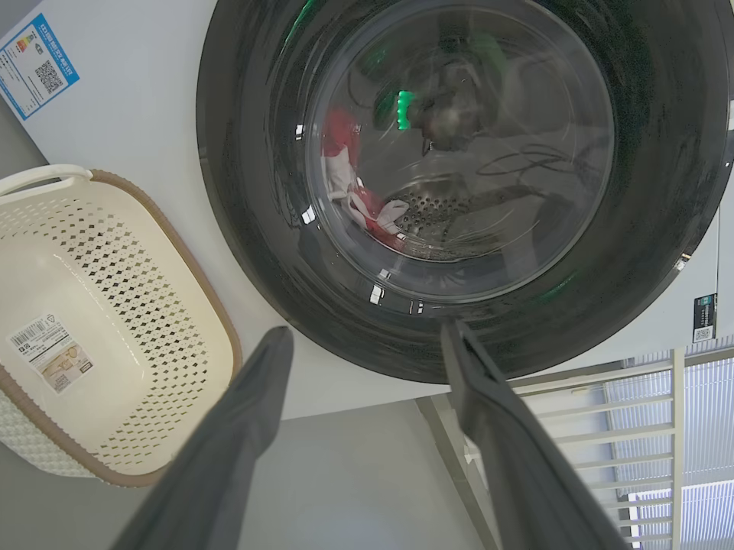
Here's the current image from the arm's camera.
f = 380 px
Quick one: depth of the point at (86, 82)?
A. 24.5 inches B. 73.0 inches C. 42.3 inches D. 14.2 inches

D

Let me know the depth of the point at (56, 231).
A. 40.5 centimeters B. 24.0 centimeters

A

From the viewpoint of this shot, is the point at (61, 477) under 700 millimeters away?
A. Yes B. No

A

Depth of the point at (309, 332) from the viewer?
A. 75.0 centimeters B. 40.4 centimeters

B

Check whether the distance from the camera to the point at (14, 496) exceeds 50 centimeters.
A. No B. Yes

A

